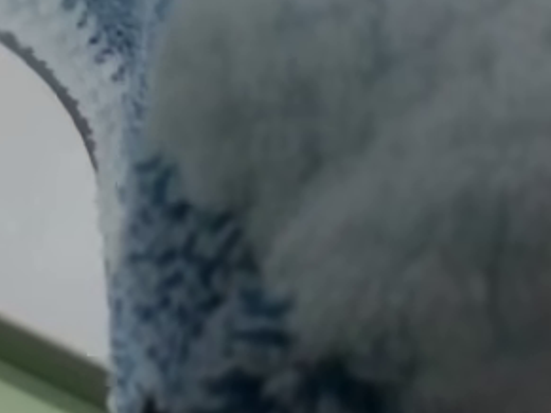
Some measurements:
- Tell me how far it is between pixel column 29, row 233 and pixel column 33, row 396. I need it in mm. Use a full sentence.
- The distance from pixel column 29, row 233 to pixel column 33, row 396 is 51 millimetres.
- Say the depth of pixel column 33, row 396. I need it in mm. Use a full sentence.
- The estimated depth of pixel column 33, row 396 from the camera is 332 millimetres.
- How far is pixel column 6, row 381 from me, looking through this camera (mm)? Use a full sentence.
- The camera depth at pixel column 6, row 381 is 333 millimetres.
- what depth is pixel column 91, row 317 at
I need it in mm. Use a full sentence.
- Pixel column 91, row 317 lies at roughly 319 millimetres from the camera.
- please estimate depth for pixel column 29, row 233
I need it in mm. Use a full sentence.
- The camera depth at pixel column 29, row 233 is 315 millimetres.
- If you measured straight from pixel column 91, row 317 to pixel column 16, row 110 with a ruler, what would you get (mm)? Use a full sentence.
- The direct distance between pixel column 91, row 317 and pixel column 16, row 110 works out to 62 millimetres.
- From the camera, how far is pixel column 16, row 110 (mm)? Use a full sentence.
- The camera depth at pixel column 16, row 110 is 300 millimetres.
- Let me know the depth of pixel column 97, row 262. I need it in mm. Use a full sentence.
- In camera coordinates, pixel column 97, row 262 has a depth of 311 millimetres.
